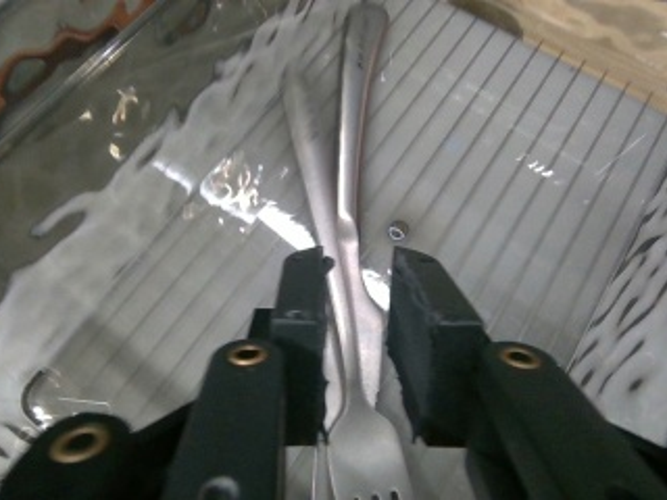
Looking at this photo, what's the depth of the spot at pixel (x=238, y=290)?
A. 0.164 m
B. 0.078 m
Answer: A
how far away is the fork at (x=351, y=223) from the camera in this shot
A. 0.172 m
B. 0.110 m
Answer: A
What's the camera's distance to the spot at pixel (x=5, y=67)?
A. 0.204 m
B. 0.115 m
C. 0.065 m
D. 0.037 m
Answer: B
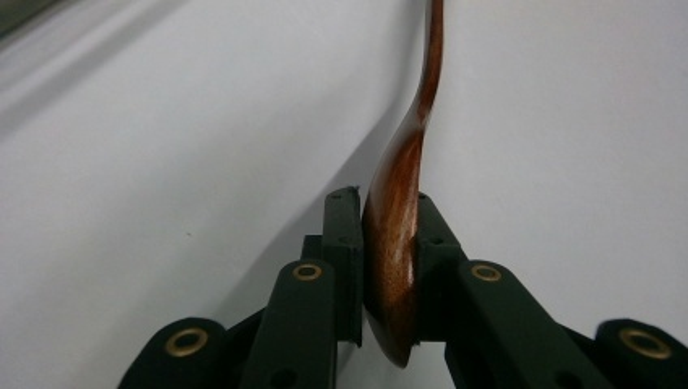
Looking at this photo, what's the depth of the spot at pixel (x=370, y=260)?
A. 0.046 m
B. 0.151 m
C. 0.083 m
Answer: C
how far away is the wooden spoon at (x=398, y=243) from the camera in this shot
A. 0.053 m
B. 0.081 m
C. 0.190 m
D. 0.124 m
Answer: B
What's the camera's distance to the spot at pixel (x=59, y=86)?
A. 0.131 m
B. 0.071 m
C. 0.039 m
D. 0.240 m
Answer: A
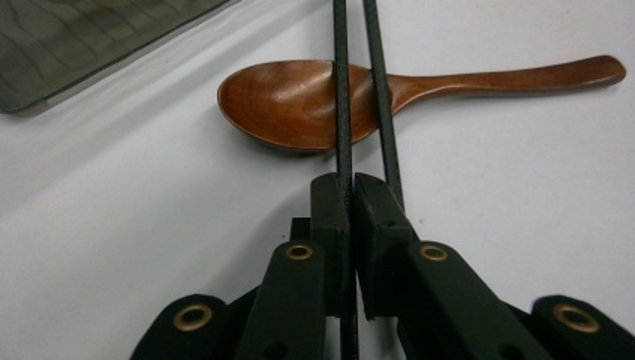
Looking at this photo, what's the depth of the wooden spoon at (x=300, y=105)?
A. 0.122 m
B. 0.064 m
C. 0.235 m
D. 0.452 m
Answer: A
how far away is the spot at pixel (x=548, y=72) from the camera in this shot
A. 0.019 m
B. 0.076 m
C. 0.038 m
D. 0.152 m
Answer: D
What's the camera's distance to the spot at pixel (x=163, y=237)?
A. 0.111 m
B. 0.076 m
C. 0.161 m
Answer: A
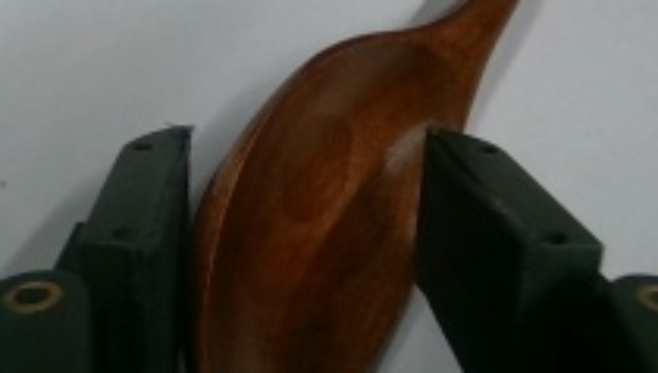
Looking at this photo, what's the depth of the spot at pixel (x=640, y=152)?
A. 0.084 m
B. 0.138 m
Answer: B
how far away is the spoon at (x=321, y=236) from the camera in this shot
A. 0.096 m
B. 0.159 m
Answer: A
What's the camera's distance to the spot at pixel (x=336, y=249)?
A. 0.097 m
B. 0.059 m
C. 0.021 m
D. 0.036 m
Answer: A
